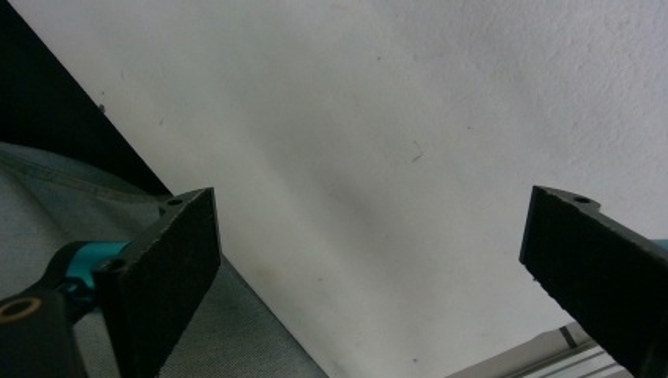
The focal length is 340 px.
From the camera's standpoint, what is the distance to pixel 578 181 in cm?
21.1

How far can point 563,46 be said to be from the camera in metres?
0.178

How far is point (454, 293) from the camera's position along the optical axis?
0.273 metres

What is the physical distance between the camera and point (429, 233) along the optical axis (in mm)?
253

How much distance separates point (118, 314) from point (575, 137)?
23.4 cm

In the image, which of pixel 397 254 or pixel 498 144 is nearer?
pixel 498 144

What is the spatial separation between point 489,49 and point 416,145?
69 millimetres

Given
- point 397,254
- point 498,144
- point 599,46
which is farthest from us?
point 397,254

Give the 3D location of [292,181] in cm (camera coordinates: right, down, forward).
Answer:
(-3.1, -0.6, 26.7)

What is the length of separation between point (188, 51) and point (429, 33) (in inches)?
6.67

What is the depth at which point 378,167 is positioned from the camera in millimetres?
240

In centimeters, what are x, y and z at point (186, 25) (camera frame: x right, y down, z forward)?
(-10.3, -11.6, 24.1)

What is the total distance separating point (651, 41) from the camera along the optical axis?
168 millimetres

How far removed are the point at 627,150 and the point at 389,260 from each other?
166 millimetres

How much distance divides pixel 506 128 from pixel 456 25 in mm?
67

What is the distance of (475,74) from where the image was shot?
19.7 cm

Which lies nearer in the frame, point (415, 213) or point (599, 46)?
point (599, 46)

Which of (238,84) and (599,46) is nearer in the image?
(599,46)

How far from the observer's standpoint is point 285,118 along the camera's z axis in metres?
0.246

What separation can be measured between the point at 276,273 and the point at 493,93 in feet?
0.739

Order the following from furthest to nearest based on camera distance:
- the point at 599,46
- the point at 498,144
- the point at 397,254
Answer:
1. the point at 397,254
2. the point at 498,144
3. the point at 599,46

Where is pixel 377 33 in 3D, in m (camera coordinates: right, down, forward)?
(0.027, -0.094, 0.204)

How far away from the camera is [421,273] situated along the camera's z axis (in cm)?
27.1
